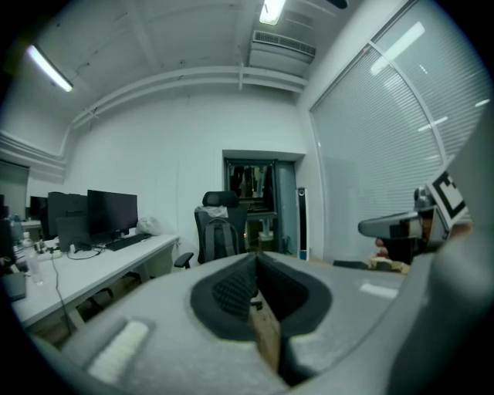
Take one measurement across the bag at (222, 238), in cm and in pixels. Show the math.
True size: about 27.3 cm
Opposite edges: (202, 241), (237, 236)
Apparent size = sqrt((237 - 202)^2 + (241 - 236)^2) = 35 px
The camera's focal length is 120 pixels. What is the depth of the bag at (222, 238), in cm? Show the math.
Distance = focal length * true size / apparent size = 120 * 27.3 / 35 = 93.6 cm
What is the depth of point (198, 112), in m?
1.33
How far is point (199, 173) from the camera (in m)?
1.29
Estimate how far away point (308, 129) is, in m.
1.37
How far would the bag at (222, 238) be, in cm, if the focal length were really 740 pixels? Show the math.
Distance = focal length * true size / apparent size = 740 * 27.3 / 35 = 577.2 cm
